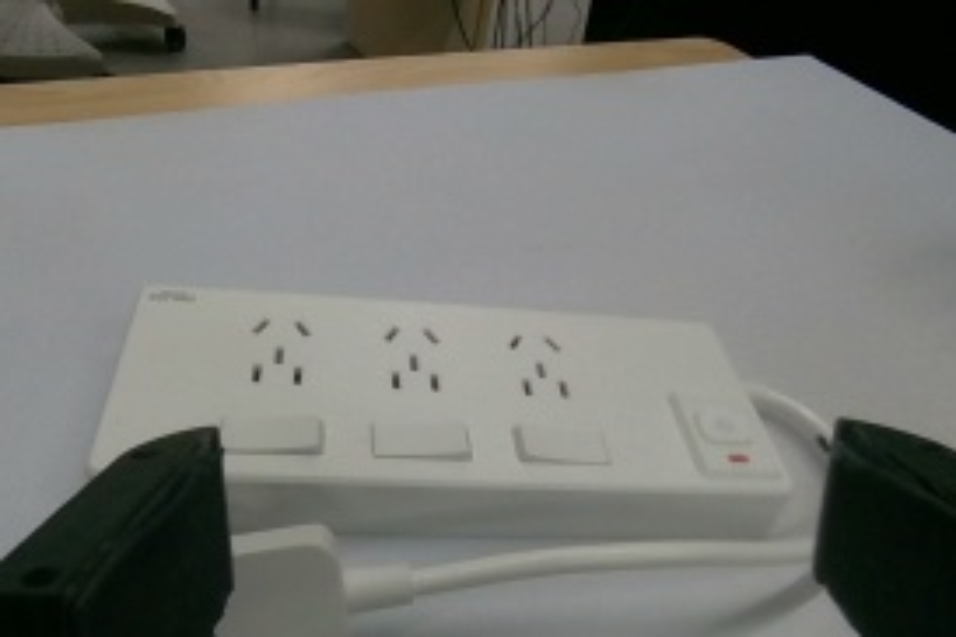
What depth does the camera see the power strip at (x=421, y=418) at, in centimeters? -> 23.7 centimeters or so.
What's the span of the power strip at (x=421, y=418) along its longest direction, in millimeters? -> I make the power strip at (x=421, y=418) about 208 millimeters.
